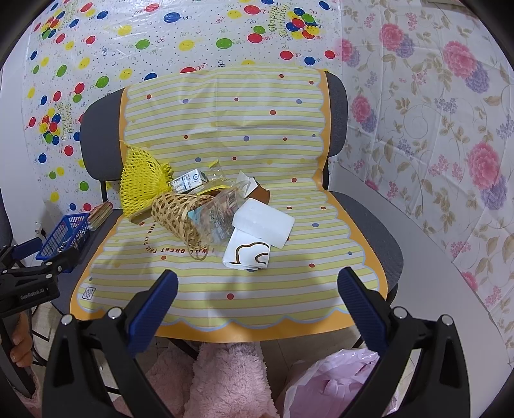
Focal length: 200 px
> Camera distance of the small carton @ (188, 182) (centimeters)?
I'd say 44.0 centimeters.
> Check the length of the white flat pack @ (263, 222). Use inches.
My estimate is 3.9 inches.
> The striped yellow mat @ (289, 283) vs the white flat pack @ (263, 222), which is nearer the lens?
The striped yellow mat, by the look of it.
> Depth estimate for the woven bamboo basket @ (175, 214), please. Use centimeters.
Looks like 30.6 centimeters.
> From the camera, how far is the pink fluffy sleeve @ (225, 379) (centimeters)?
About 23.5 centimeters.
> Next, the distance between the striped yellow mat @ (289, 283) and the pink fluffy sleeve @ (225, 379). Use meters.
approx 0.195 meters
